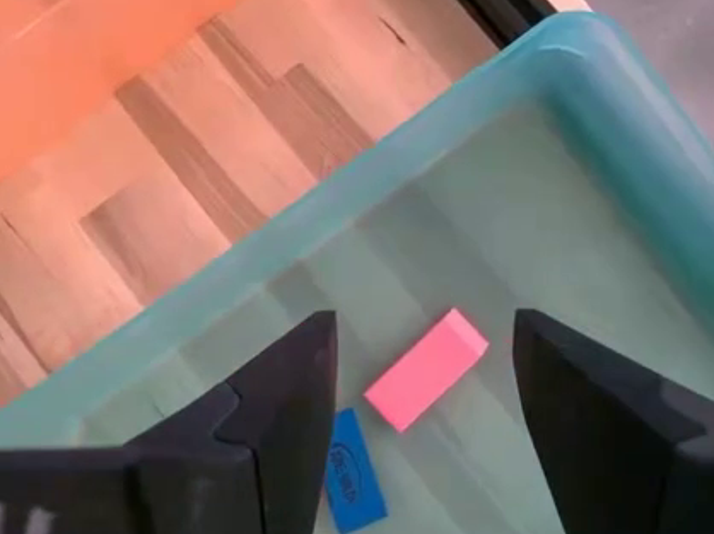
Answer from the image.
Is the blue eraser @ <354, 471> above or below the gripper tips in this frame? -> below
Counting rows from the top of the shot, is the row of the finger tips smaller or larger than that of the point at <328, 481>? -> smaller
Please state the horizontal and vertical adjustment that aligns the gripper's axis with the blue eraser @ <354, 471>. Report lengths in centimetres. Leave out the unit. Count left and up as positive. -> 2.1, -10.1
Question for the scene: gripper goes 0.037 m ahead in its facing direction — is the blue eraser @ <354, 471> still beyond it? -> yes
